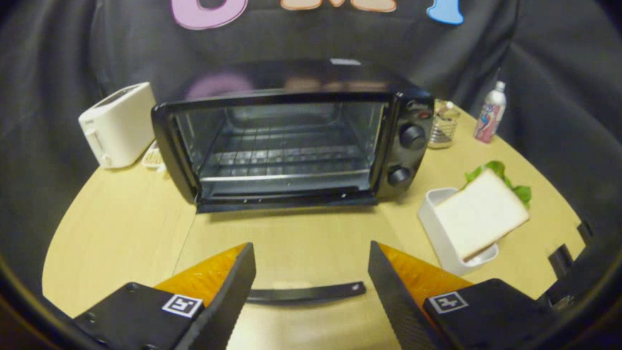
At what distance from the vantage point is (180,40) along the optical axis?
51.2 centimetres

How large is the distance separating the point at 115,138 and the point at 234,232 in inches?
13.03

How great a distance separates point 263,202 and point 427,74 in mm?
769

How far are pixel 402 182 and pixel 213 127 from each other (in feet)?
0.99

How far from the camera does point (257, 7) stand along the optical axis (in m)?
0.48

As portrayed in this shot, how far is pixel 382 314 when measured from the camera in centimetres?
20.8

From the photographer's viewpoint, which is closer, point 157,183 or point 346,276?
point 346,276

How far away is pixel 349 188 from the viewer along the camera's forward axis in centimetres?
31.5

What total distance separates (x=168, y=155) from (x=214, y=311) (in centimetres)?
23.0

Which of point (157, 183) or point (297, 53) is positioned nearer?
point (157, 183)

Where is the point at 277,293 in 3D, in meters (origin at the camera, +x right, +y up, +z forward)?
(-0.034, -0.139, 0.208)

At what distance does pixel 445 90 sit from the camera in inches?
29.29

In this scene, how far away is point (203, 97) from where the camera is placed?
21.3 cm

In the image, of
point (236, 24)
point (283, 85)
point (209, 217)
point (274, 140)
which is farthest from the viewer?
point (236, 24)

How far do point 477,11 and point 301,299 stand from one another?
3.418 ft

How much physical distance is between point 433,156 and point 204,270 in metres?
0.48

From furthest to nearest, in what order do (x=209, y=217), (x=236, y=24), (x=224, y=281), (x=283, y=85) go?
1. (x=236, y=24)
2. (x=209, y=217)
3. (x=283, y=85)
4. (x=224, y=281)

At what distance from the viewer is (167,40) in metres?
0.50

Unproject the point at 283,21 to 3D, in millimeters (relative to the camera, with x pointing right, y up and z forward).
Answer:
(-84, 500, 529)

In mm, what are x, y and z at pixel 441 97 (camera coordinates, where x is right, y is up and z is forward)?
(512, 339, 765)

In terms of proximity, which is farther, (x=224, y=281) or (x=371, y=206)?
(x=371, y=206)

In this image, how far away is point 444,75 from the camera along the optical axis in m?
0.69

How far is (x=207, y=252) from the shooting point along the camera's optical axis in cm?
26.7
